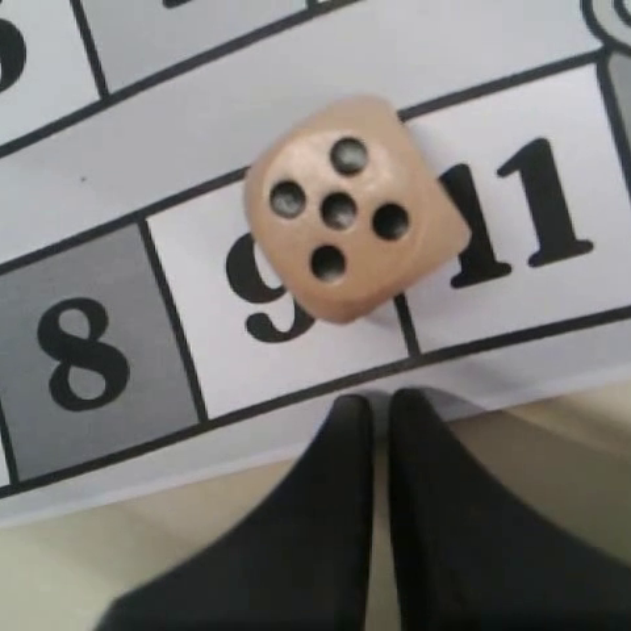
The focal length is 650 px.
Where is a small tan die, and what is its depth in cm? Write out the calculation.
Location: (350, 217)
Edges: (295, 128), (399, 293)
Span in pixels = √((399 − 295)² + (293 − 128)²) = 195 px
True span ≈ 2.9 cm
Distance = focal length × true span ÷ span in pixels = 650 × 2.9 ÷ 195 = 9.7 cm
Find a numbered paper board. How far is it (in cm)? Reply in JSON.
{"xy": [128, 354], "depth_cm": 13.7}
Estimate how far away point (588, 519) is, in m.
0.12
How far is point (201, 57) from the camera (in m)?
0.13
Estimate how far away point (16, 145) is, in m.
0.14
